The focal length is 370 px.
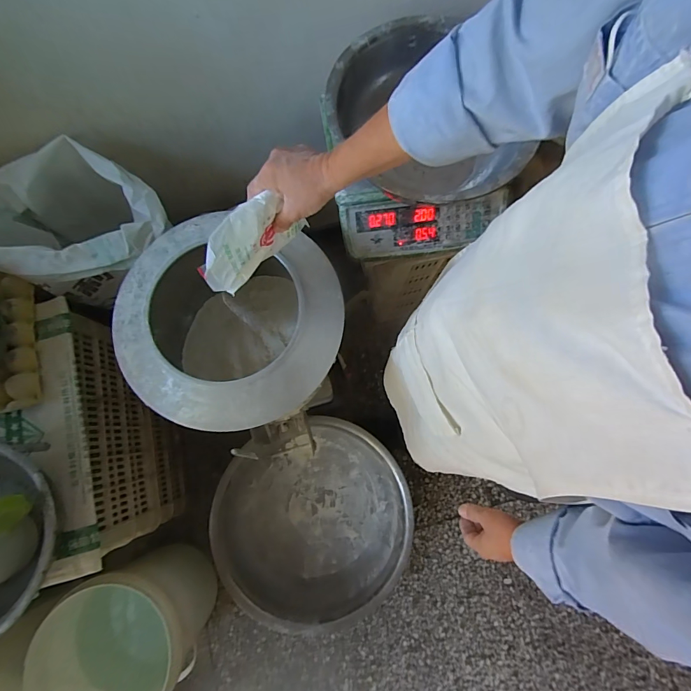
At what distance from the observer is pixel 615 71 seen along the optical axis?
8.35 inches

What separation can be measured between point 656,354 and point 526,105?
258 mm

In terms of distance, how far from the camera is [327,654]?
1.10 meters

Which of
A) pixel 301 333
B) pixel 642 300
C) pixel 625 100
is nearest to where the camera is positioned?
pixel 642 300

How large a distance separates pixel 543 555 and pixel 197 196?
1008mm

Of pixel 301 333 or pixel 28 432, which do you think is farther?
pixel 28 432

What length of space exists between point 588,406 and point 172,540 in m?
1.30

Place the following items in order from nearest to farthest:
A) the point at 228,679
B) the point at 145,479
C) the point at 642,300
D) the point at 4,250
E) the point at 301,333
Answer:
the point at 642,300 → the point at 301,333 → the point at 4,250 → the point at 145,479 → the point at 228,679

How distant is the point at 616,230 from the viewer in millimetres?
173

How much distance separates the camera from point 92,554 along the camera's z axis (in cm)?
64.8

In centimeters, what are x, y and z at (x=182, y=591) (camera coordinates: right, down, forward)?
(-44.1, 66.8, 102.2)

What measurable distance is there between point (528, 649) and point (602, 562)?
112.1cm

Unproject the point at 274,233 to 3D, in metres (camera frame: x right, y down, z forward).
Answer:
(-0.093, -0.148, 0.492)

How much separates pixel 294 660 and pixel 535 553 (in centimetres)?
101.2

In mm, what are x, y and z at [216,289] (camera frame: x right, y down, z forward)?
(-171, -75, 498)

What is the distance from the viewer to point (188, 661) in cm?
93.7

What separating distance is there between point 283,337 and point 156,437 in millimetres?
468

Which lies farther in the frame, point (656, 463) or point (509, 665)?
point (509, 665)

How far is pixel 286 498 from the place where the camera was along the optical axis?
47.11 inches

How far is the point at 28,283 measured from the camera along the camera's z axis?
0.71 meters

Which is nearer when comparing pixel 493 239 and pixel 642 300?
pixel 642 300

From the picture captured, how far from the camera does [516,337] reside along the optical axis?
0.24 metres

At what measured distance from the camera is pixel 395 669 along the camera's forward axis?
1.11m
